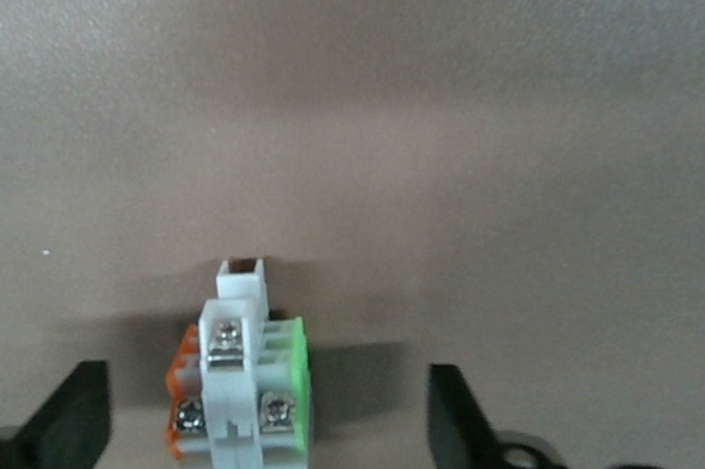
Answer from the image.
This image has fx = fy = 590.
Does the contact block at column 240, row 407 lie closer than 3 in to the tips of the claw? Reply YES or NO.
YES
